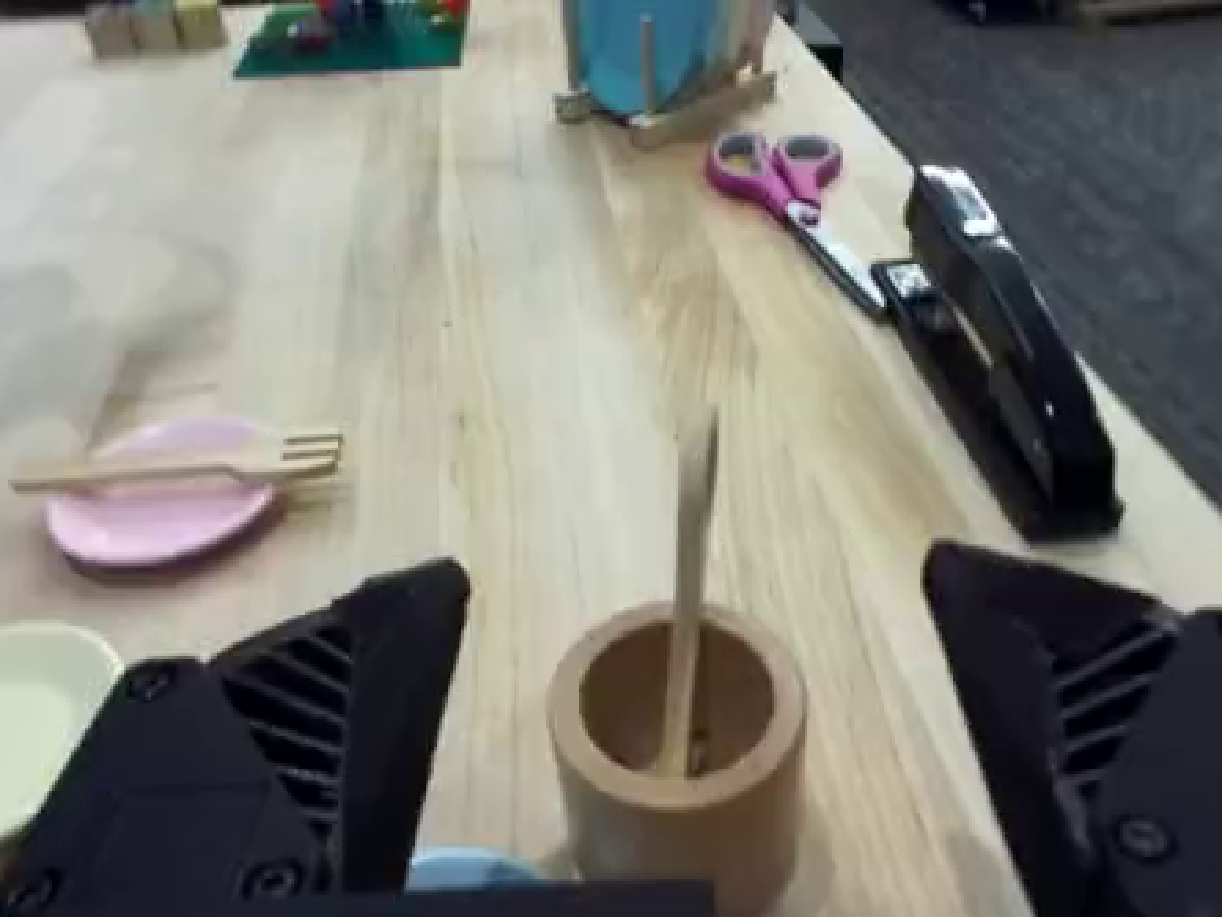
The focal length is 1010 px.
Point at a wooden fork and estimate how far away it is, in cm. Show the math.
Pixel: (303, 457)
Endpoints: (21, 492), (342, 449)
Apparent size = √((342 - 21)² + (492 - 449)²) = 324 px
Actual size ≈ 11.2 cm
Distance from the camera = focal length · actual size / apparent size = 1010 · 11.2 / 324 = 34.9 cm
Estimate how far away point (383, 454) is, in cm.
38.5
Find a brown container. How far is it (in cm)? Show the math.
Pixel: (707, 825)
Endpoints: (559, 765), (800, 773)
Apparent size = √((800 - 559)² + (773 - 765)²) = 241 px
Actual size ≈ 5.2 cm
Distance from the camera = focal length · actual size / apparent size = 1010 · 5.2 / 241 = 21.8 cm
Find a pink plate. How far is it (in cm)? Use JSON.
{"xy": [124, 523], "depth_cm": 35.1}
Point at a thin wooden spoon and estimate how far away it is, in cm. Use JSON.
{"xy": [693, 561], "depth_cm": 22.9}
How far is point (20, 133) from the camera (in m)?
0.640
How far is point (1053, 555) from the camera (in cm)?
33.5
